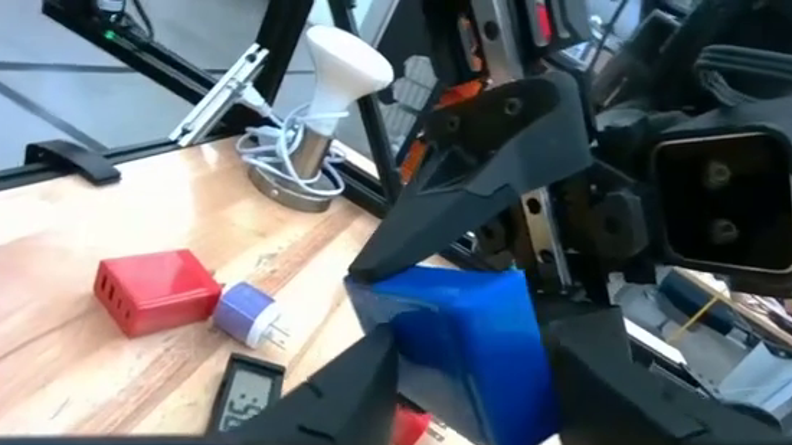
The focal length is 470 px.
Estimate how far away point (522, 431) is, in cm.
8.8
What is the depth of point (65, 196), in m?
0.331
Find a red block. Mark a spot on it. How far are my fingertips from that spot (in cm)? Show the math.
Where the fingertips would meet: at (470, 342), depth ≈ 10.9 cm
Red block: at (157, 290), depth ≈ 27.1 cm
Forward = object depth − fingertip depth = 27.1 − 10.9 = 16.2 cm
Right of the fingertips ≈ -16.7 cm
Down from the fingertips ≈ -0.2 cm
Distance = √(forward² + right² + down²) = √(16.2² + (-16.7)² + (-0.2)²) = 23.3 cm
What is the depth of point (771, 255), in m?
0.133
